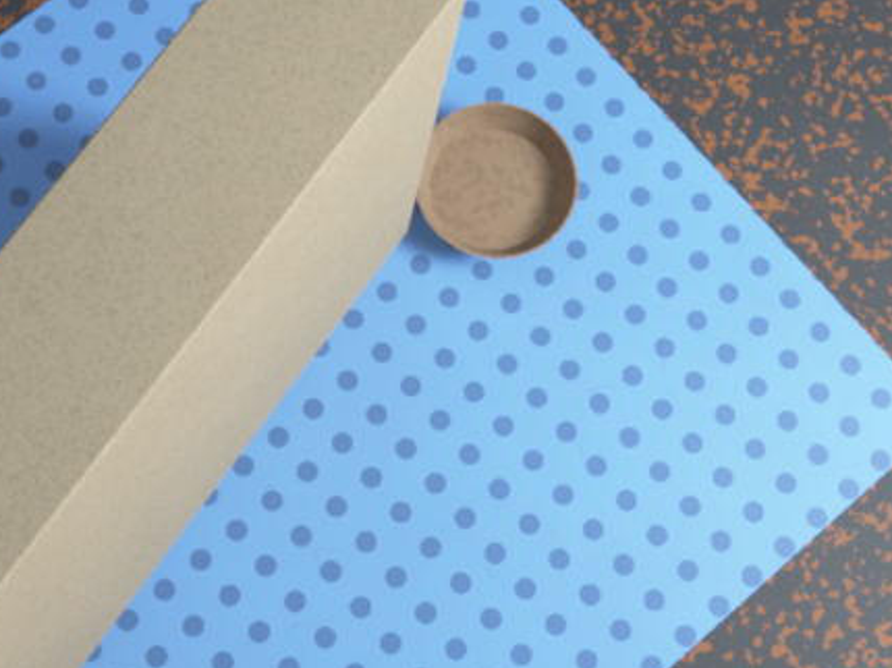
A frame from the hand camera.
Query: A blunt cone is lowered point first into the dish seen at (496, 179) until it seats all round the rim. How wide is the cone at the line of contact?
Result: 52 mm
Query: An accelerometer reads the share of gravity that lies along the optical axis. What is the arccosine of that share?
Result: 15 degrees
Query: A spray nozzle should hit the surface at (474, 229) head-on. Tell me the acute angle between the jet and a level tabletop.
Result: 89 degrees
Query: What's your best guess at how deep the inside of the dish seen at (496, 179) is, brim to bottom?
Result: 9 mm
